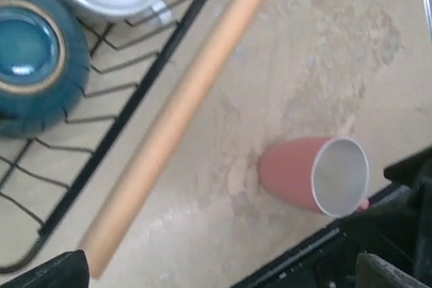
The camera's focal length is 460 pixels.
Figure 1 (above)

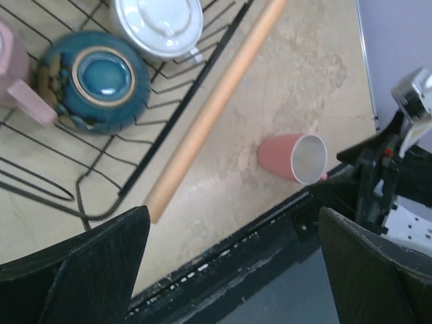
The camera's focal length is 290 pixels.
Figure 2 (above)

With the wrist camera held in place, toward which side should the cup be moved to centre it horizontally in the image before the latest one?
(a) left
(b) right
(a) left
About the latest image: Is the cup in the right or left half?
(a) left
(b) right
(b) right
